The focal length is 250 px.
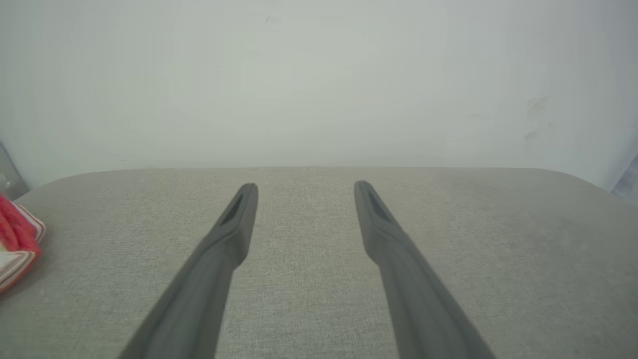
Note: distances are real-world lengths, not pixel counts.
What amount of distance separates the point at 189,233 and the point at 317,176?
0.709ft

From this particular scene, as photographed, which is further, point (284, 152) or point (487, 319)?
point (284, 152)

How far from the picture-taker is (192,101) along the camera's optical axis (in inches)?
21.28

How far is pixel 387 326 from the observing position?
0.200 m

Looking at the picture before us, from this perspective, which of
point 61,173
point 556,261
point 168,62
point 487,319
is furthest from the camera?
point 61,173

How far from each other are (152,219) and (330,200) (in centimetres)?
23.2

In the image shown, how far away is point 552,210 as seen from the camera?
0.366 meters

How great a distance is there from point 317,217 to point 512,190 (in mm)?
355

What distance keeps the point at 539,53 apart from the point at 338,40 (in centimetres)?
52.1

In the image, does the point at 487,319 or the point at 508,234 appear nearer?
the point at 487,319

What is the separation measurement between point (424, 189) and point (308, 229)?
0.219m

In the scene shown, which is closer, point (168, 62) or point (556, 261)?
point (556, 261)

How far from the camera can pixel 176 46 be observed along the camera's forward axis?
48.8 centimetres

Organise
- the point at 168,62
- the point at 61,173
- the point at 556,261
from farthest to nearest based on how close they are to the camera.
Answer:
the point at 61,173 > the point at 168,62 > the point at 556,261

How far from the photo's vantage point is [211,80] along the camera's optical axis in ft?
1.726

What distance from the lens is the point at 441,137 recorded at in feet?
2.164

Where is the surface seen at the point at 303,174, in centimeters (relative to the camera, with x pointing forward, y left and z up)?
(43.5, 2.5, -0.3)

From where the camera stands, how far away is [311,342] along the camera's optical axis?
0.612 feet

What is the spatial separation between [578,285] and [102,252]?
0.511 m

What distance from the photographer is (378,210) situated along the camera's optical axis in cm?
8.5

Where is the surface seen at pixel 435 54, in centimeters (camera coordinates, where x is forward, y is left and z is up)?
(55.7, -27.4, 27.6)

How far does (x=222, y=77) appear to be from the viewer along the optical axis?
0.525 m

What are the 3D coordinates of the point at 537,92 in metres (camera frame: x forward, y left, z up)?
(0.632, -0.598, 0.218)
